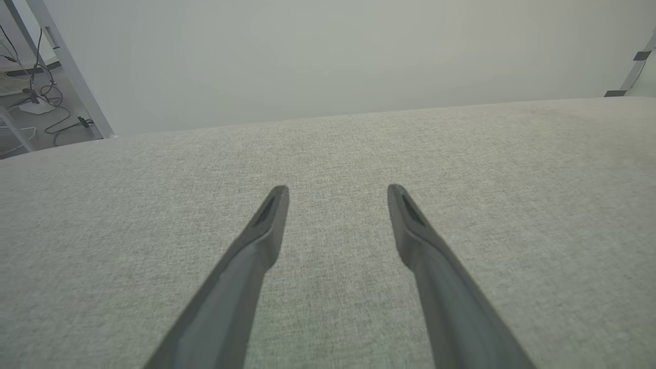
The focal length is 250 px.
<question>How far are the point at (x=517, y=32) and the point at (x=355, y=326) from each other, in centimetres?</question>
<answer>The actual distance between the point at (x=517, y=32) and the point at (x=355, y=326) is close to 61.5 cm.</answer>
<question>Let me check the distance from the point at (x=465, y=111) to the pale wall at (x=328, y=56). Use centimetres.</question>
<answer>The real-world distance between the point at (x=465, y=111) and the pale wall at (x=328, y=56) is approximately 27.4 cm.</answer>
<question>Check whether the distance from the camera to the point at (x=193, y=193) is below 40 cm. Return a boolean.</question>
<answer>True</answer>
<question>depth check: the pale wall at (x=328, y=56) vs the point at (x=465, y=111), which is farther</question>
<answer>Between the point at (x=465, y=111) and the pale wall at (x=328, y=56), the one that lies farther from the camera is the pale wall at (x=328, y=56).</answer>
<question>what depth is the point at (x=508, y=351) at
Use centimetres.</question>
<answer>The camera is separated from the point at (x=508, y=351) by 4.9 cm.</answer>
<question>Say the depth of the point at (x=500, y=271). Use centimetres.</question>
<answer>The camera sees the point at (x=500, y=271) at a depth of 12.3 cm.</answer>
